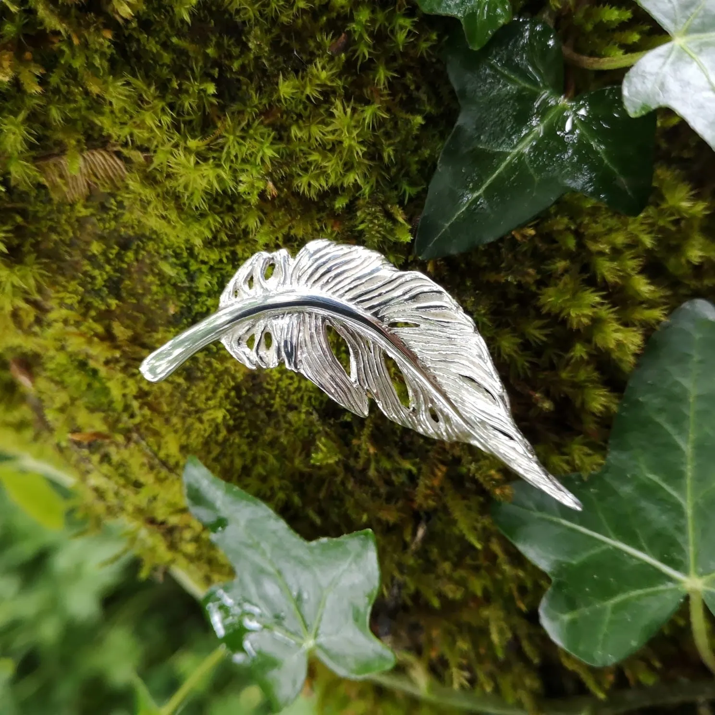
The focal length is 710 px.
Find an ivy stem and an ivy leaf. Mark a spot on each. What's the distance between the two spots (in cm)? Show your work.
Ivy stem: pixel (609, 61), depth ≈ 8.8 cm
Ivy leaf: pixel (287, 590), depth ≈ 9.9 cm
Difference across the image ≈ 8.1 cm
Depth difference = 9.9 − 8.8 = 1.1 cm
Total distance = √(difference across the image² + depth difference²) = √(8.1² + 1.1²) = 8.2 cm
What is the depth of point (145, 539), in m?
0.129
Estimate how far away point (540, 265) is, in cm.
9.9
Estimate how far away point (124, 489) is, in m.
0.124
